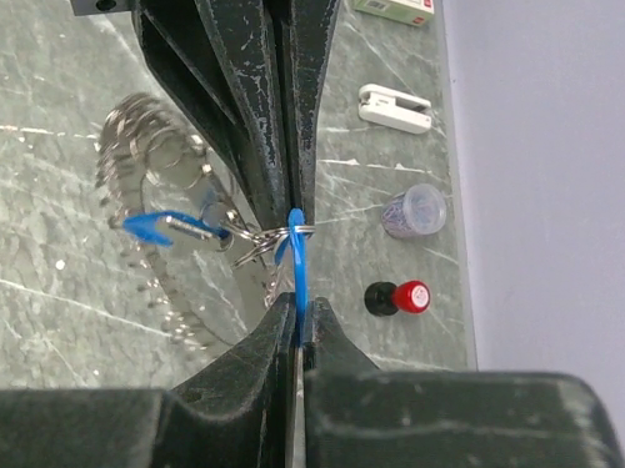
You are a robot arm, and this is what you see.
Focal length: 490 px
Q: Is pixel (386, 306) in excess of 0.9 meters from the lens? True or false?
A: false
